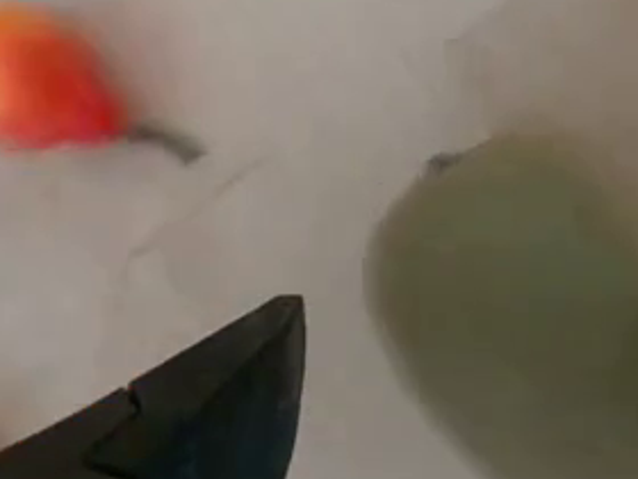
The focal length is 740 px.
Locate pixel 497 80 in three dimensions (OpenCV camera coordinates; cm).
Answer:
(3.6, -3.2, 14.4)

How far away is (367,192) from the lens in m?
0.160

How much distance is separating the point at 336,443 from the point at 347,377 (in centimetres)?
1.8

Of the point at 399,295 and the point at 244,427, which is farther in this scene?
the point at 399,295

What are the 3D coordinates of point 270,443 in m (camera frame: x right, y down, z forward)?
(-0.005, 0.024, 0.091)

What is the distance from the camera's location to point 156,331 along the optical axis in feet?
0.617

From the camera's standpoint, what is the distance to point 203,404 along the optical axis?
7.3 cm

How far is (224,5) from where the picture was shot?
16.0 cm

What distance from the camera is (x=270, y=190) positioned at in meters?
0.168

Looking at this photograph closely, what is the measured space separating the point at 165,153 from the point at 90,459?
118 mm

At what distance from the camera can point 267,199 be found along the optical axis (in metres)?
0.168

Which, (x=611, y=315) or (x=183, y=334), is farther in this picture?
(x=183, y=334)

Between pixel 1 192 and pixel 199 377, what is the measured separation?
0.133 meters

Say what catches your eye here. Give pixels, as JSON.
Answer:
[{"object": "brown-green oval fruit", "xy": [545, 331]}]

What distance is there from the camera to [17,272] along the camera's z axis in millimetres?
198

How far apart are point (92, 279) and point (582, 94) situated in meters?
0.124

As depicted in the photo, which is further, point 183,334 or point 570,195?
point 183,334

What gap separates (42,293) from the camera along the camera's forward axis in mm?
197
